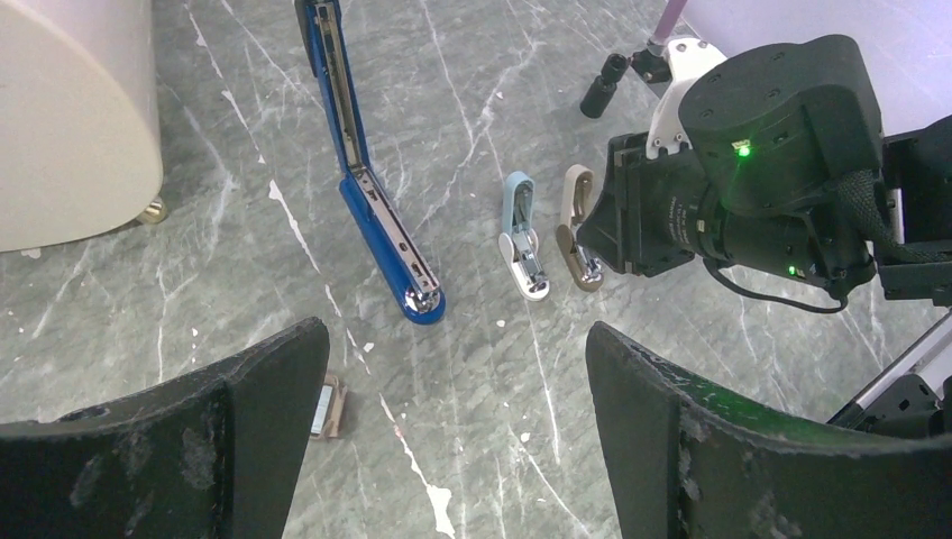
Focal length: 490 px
Input: Distance from the jaw tips to the blue stapler at [404, 268] along the approach axis, in mm? No need to be exact.
Output: 170
Input: what's the side-to-side gap from the fingers to the blue stapler at [404, 268]
Give it in mm. No need to be exact.
Output: left by 52
